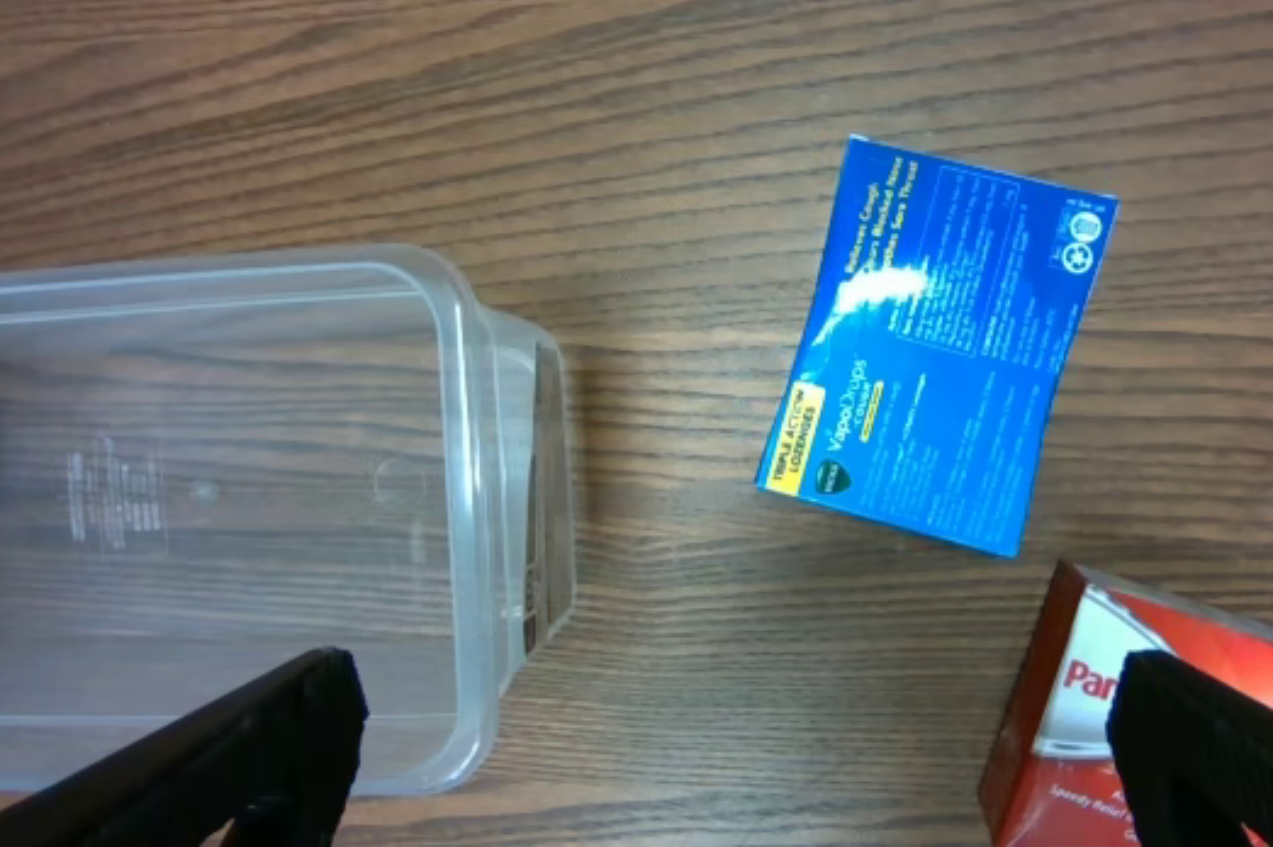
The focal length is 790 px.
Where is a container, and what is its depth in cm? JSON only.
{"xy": [271, 485], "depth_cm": 30.2}
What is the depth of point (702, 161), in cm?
27.7
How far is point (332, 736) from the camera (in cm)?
8.9
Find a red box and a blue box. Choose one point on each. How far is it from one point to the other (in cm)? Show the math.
Red box: at (1055, 806), depth ≈ 23.1 cm
Blue box: at (962, 247), depth ≈ 23.5 cm
Difference across the image ≈ 16.8 cm
Depth difference = 23.5 − 23.1 = 0.4 cm
Distance = √(difference across the image² + depth difference²) = √(16.8² + 0.4²) = 16.8 cm
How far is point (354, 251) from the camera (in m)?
0.189
